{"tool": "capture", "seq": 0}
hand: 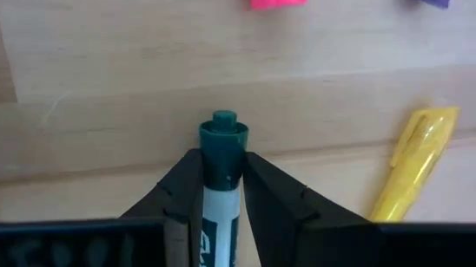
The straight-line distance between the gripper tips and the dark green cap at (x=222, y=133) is 0.9 in.
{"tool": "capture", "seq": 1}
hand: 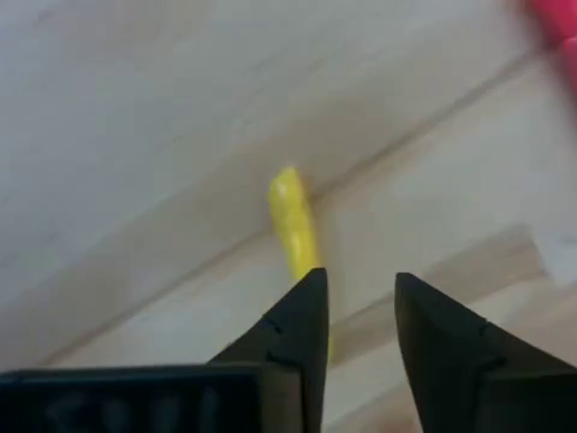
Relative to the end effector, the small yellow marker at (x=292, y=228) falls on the left.
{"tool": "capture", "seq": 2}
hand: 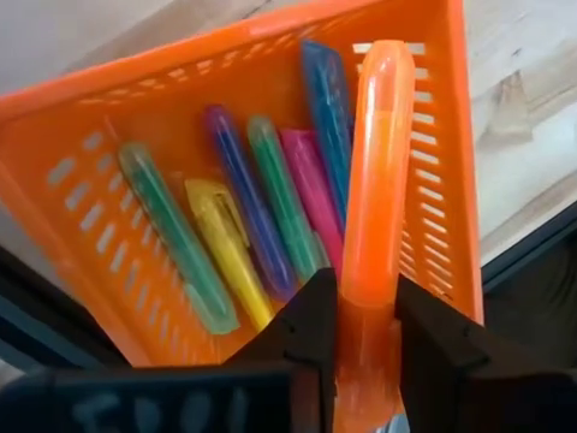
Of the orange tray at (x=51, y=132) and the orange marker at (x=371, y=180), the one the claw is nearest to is the orange marker.
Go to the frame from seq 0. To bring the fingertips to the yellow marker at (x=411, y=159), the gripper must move 2.7 in right, 0.1 in up and 0.2 in back.
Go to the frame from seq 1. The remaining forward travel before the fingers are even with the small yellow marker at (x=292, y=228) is 1.8 in.
